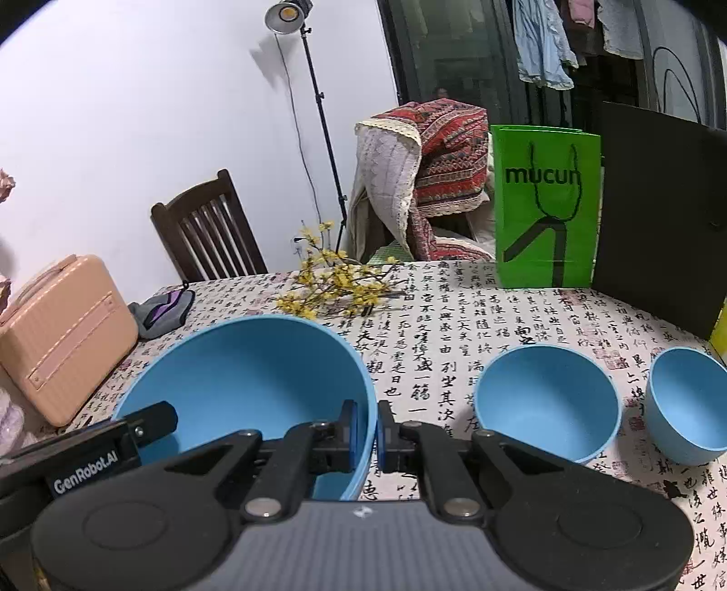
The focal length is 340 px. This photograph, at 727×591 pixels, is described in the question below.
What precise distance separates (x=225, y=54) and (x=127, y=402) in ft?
5.281

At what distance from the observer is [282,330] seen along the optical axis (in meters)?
0.191

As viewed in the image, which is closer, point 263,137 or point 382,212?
point 382,212

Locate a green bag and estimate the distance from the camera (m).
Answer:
[545,205], 0.456 m

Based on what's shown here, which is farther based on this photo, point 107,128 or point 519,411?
point 107,128

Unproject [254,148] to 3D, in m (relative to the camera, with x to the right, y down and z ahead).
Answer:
(-0.516, -0.837, 1.356)

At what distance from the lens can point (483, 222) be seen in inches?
45.19

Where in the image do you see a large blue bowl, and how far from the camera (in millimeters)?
(246,378), 206 millimeters

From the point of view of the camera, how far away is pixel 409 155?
91.4 centimetres

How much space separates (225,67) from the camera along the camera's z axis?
1.062 metres

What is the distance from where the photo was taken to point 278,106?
4.979 feet

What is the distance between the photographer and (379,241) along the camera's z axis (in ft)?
4.278

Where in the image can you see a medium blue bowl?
(545, 405)

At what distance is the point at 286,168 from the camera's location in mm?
1648

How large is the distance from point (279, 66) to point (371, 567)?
2011 mm

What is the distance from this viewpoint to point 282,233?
1.648 m

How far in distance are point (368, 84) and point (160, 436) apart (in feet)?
6.228

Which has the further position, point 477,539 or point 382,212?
point 382,212

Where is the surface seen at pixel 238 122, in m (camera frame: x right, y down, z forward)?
(-0.562, -0.912, 1.222)

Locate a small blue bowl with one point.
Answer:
(686, 405)

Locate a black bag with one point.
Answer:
(659,218)

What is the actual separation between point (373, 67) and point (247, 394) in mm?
1891
